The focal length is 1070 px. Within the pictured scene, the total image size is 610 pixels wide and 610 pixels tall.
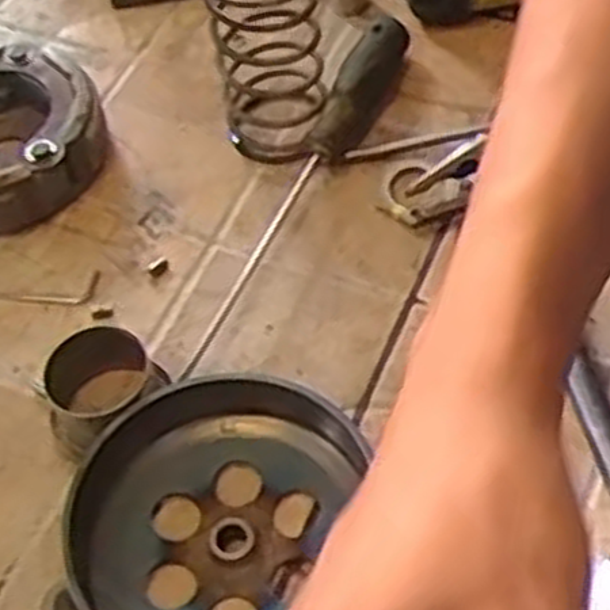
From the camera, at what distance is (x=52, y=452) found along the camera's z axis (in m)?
0.459

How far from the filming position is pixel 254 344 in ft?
1.573

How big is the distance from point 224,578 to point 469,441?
173 millimetres

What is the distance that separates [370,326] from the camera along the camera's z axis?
1.575 ft

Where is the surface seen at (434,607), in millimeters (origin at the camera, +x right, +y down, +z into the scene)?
(30, 71, 254)

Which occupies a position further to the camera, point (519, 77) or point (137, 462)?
point (137, 462)

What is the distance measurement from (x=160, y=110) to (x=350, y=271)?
15.1 centimetres

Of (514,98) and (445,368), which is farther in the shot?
(514,98)

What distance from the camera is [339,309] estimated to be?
48.5 cm

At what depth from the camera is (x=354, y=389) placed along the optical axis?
46.3cm

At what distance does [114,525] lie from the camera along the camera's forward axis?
418 millimetres

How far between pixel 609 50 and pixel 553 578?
15.3 centimetres

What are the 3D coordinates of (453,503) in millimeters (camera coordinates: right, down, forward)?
(36, 49, 263)

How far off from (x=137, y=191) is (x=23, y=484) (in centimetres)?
16.1

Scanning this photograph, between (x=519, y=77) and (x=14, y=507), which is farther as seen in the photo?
(x=14, y=507)

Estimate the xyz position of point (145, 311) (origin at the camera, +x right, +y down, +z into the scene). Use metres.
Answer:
(-0.072, 0.003, 0.493)

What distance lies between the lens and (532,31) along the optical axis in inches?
13.17

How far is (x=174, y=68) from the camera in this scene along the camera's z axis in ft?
1.942

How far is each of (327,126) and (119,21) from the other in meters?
0.165

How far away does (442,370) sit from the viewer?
289 mm

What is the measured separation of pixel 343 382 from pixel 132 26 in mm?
264

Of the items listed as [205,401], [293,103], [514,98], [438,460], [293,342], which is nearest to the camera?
[438,460]

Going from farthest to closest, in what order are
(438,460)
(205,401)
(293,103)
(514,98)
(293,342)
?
1. (293,103)
2. (293,342)
3. (205,401)
4. (514,98)
5. (438,460)
